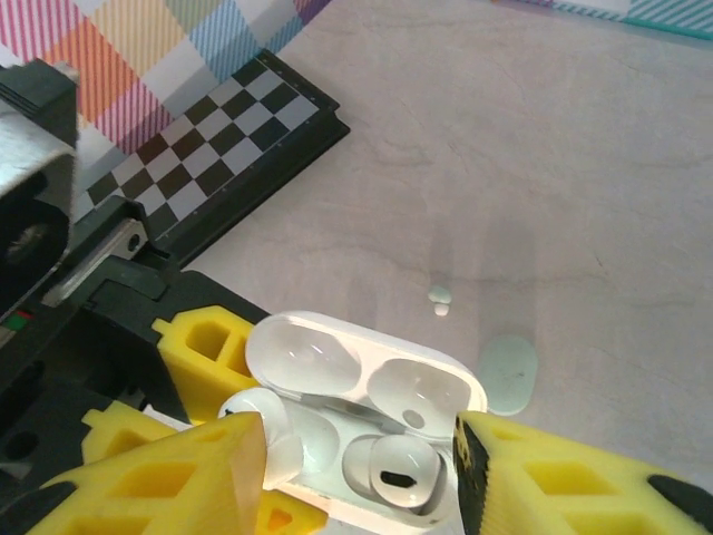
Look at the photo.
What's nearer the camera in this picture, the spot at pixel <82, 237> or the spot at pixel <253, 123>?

Comparing the spot at pixel <82, 237> and the spot at pixel <253, 123>, the smaller distance from the camera belongs to the spot at pixel <82, 237>.

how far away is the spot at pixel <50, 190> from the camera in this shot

The z-distance from the camera to the spot at pixel <50, 190> is 7.2 cm.

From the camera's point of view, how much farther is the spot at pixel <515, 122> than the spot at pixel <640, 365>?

Behind the spot at pixel <640, 365>, at a greater camera distance, sits the spot at pixel <515, 122>, by 13.4 cm.

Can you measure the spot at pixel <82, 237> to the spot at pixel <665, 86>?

A string stretched from the spot at pixel <82, 237> to the spot at pixel <665, 86> would measure 51.1 cm.

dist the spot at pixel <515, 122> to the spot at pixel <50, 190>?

Measured in 3D, the distance from the spot at pixel <515, 122> to the spot at pixel <50, 190> is 46.4 cm.

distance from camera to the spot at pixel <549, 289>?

From the lens, the spot at pixel <549, 289> is about 36.6 cm away.

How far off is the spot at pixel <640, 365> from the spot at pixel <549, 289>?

Between the spot at pixel <549, 289> and the spot at pixel <640, 365>, the distance is 8.5 cm.

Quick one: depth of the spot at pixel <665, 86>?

The camera is separated from the spot at pixel <665, 86> by 42.0 cm.

